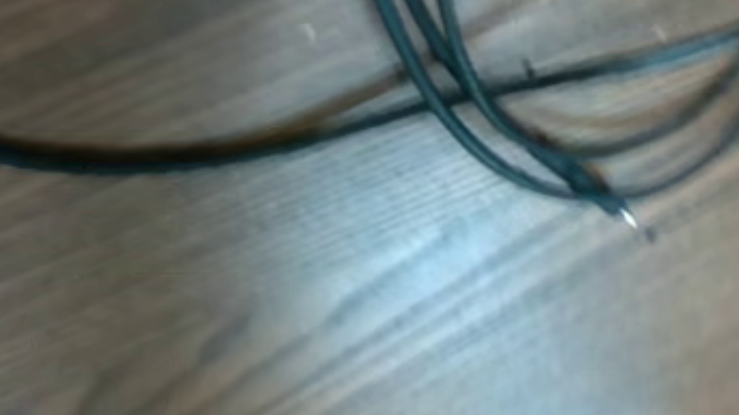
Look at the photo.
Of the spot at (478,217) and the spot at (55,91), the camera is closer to the spot at (55,91).
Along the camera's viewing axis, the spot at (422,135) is 200 mm out.
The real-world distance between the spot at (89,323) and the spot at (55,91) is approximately 70 mm.
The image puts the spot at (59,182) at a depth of 192 mm.
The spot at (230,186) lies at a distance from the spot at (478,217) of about 74 mm.
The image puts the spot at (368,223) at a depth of 212 mm.
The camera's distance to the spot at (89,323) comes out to 214 mm.
